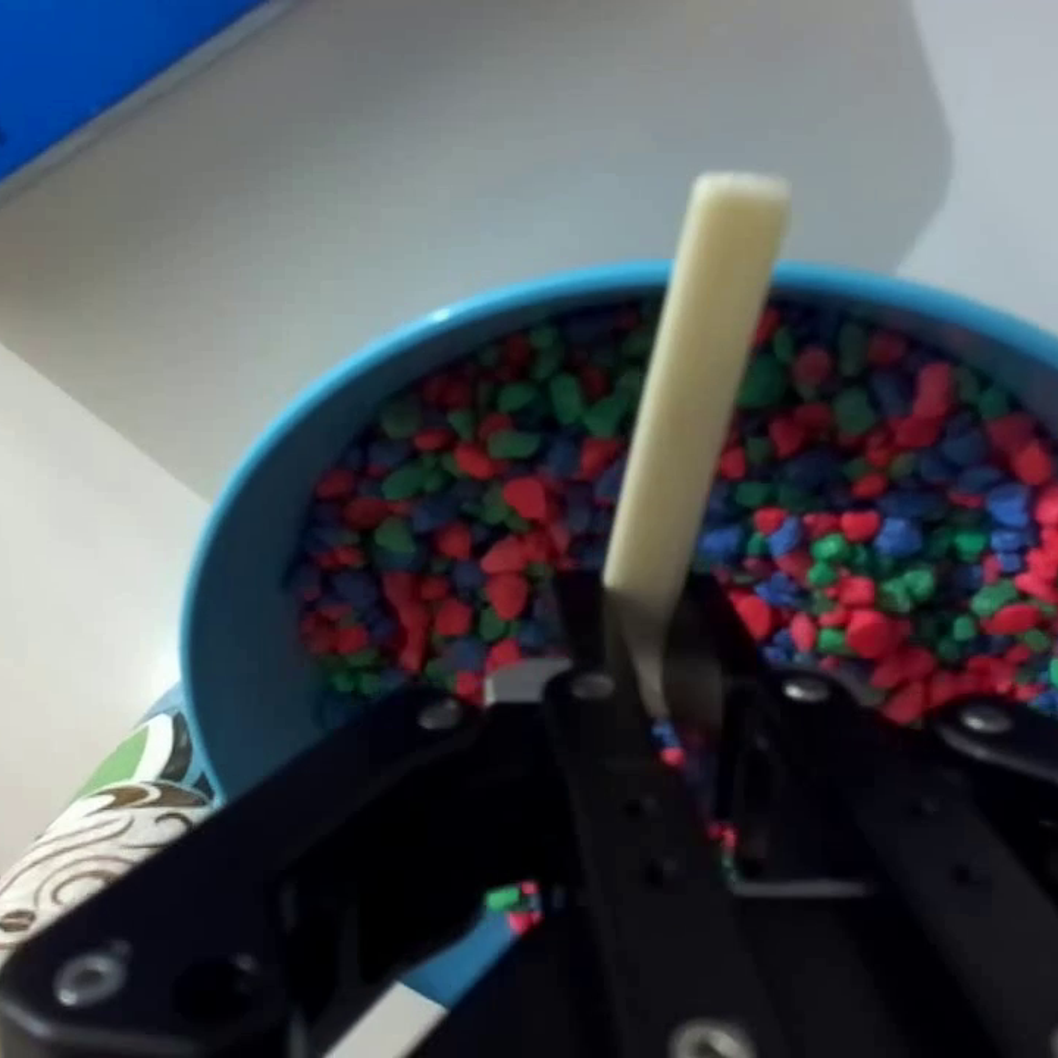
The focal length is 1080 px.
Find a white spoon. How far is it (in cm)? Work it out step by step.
Location: (691, 412)
Opposite edges: (633, 425), (723, 448)
Size in pixels = √((723 - 633)² + (448 - 425)²) = 93 px
True size ≈ 1.2 cm
Distance from the camera = focal length × true size / size in pixels = 1080 × 1.2 / 93 = 13.9 cm
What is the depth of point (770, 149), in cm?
18.3
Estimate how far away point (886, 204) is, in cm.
18.3
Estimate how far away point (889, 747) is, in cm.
11.5
